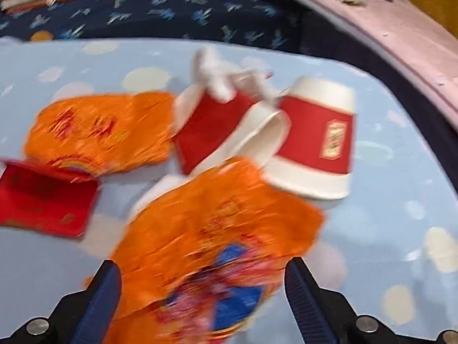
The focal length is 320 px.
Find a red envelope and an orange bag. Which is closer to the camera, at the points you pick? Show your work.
Red envelope: pixel (36, 197), depth ≈ 21.3 cm
Orange bag: pixel (209, 248), depth ≈ 17.4 cm
Depths: 17.4 < 21.3
Closer to the camera: orange bag
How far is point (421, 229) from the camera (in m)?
0.25
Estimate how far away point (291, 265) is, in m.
0.11
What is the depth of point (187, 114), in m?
0.26
